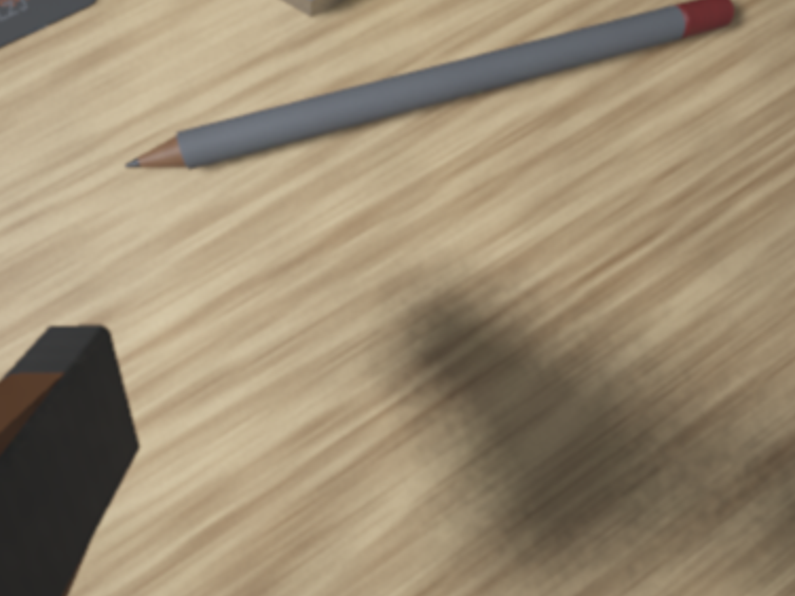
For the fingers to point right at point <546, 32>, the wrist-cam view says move up.
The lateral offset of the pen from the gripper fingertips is 0.3 inches to the left.
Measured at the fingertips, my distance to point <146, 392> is 3.6 inches.
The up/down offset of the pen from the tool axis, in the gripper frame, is 0.8 inches up.
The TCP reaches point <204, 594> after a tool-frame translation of 2.3 inches to the left, 2.9 inches down and 1.0 inches forward.
